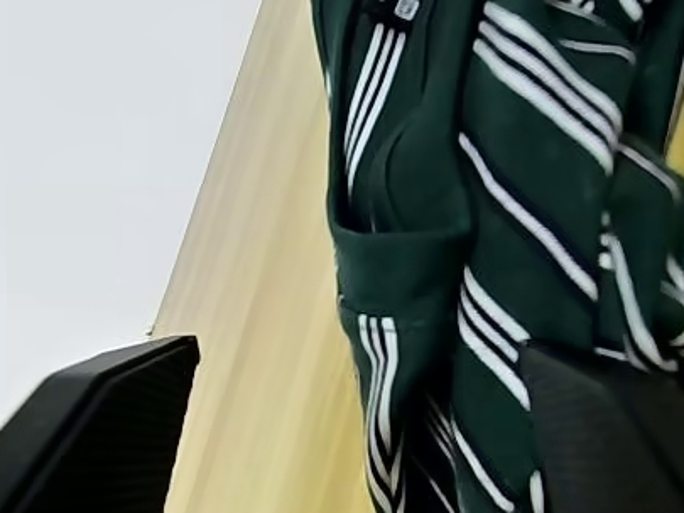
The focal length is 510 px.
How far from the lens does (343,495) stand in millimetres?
192

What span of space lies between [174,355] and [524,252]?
66mm

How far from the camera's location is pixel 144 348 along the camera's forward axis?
0.087 m

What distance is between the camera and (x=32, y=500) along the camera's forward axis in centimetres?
5.2

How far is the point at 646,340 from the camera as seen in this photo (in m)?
0.088

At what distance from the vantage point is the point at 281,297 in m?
0.324

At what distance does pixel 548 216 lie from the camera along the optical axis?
0.091m

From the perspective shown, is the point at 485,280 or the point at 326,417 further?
the point at 326,417

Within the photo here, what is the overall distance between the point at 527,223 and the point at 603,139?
18 millimetres

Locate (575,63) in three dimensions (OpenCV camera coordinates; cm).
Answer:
(4.2, -3.5, 9.7)

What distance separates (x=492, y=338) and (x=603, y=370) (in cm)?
3.0

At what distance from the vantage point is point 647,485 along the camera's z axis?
2.13 inches

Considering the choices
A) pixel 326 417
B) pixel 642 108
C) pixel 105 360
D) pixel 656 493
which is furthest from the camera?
pixel 326 417

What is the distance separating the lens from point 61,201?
71.7cm

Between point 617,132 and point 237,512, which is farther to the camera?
point 237,512

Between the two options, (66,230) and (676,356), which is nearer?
(676,356)

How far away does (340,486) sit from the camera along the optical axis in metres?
0.195

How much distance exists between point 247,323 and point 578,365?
1.027ft

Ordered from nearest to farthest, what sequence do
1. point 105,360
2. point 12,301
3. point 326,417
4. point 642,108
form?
point 105,360, point 642,108, point 326,417, point 12,301

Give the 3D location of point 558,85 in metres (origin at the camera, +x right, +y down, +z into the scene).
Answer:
(0.039, -0.031, 0.095)

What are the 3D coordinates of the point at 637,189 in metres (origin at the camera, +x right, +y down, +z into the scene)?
(0.053, -0.012, 0.093)

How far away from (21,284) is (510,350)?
75.5 cm

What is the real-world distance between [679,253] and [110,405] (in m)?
0.104
